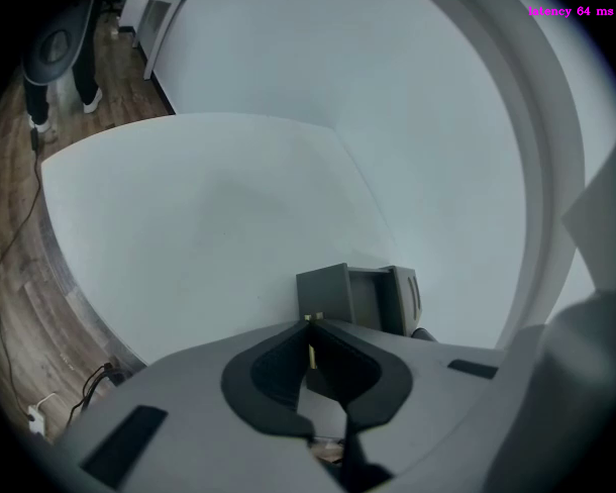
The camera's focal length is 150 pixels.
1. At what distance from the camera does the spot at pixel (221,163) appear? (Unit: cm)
12.6
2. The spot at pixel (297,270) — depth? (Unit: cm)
15.9
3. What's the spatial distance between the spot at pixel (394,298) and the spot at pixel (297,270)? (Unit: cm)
14.1
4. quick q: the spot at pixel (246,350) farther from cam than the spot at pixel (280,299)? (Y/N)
N
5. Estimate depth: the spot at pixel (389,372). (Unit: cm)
4.5
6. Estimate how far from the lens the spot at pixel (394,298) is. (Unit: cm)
18.8
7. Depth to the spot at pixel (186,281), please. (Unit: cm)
8.5
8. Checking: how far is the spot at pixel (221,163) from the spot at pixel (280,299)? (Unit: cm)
14.2
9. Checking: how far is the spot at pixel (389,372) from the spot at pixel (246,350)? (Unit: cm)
6.4
